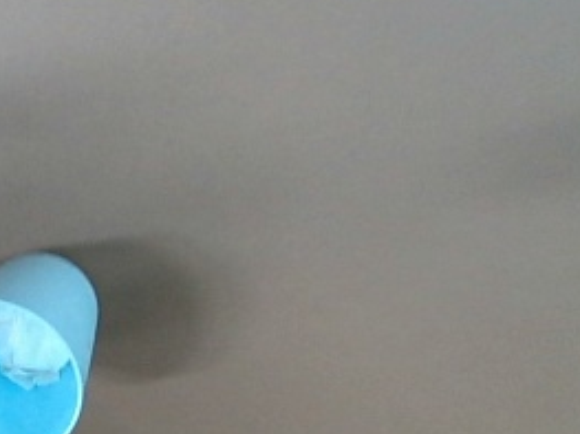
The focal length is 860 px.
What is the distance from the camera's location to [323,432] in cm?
43.8

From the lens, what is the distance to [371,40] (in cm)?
37.6

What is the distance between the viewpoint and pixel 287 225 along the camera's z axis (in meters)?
0.402

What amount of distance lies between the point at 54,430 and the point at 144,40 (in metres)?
0.173

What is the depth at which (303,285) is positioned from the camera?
0.412m

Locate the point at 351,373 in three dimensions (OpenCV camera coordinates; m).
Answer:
(0.028, 0.076, 0.428)

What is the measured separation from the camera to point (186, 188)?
395mm

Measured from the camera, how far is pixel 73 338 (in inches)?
13.26

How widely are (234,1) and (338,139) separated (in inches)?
3.01

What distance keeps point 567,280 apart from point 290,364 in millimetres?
132

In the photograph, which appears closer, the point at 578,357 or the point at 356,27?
the point at 356,27

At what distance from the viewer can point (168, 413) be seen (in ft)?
1.420

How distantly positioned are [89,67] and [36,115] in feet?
0.112

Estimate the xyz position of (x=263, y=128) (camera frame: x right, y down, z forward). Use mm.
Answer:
(-13, -40, 387)

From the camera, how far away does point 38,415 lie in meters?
0.355

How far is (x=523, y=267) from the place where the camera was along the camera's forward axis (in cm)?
41.1

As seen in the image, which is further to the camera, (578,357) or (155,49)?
(578,357)

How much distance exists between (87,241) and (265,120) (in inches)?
4.06

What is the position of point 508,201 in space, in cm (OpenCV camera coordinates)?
(9.4, -0.7, 40.0)

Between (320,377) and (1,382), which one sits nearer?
(1,382)

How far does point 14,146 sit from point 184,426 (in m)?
0.167
